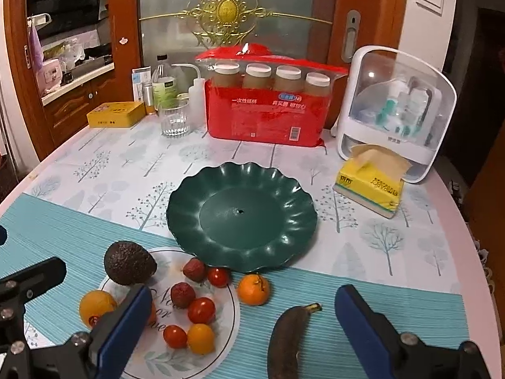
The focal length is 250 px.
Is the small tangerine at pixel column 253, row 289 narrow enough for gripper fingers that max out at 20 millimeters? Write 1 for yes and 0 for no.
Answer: 0
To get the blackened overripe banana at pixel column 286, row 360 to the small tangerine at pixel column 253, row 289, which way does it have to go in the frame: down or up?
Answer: Up.
